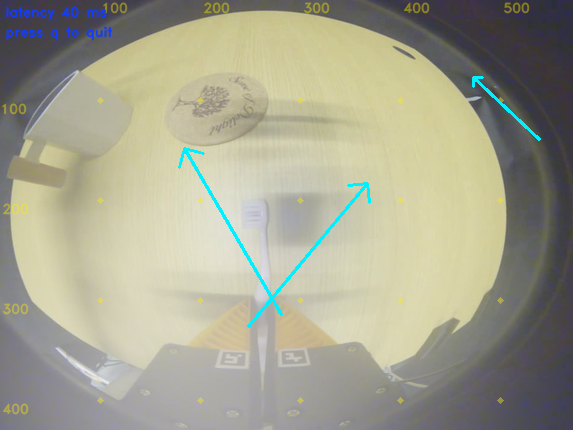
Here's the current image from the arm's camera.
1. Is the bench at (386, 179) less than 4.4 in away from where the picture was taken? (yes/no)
no
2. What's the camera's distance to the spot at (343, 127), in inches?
6.9 in
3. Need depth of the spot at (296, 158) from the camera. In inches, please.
6.6 in
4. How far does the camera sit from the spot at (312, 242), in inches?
6.7 in
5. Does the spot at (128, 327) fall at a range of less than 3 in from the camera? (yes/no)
no
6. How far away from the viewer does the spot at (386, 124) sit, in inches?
7.2 in
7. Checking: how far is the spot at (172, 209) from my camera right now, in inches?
6.1 in
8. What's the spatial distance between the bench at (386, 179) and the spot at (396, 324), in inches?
7.8 in
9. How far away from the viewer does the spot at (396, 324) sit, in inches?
7.3 in
